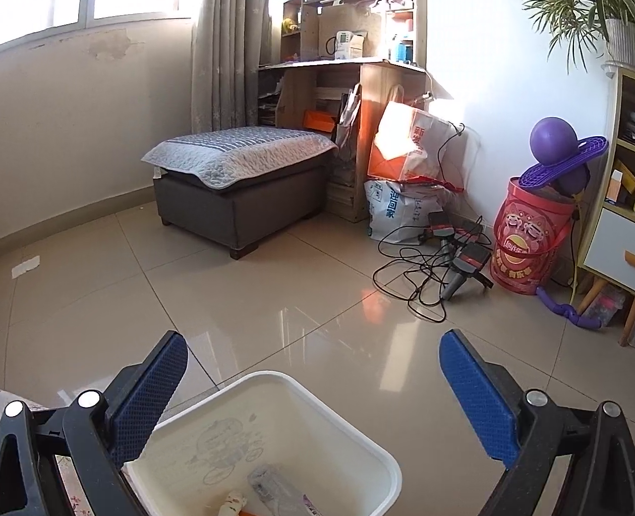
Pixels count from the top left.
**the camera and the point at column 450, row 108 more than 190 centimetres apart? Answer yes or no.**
no

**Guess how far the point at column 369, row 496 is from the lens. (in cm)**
Looks like 30.5 centimetres.

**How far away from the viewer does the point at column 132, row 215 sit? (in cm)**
Close to 140.9 centimetres.

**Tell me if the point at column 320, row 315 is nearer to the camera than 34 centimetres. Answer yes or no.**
no

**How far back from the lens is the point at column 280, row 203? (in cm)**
Looks like 115.1 centimetres.

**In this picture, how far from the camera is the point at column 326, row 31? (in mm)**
Maybe 1509 millimetres.

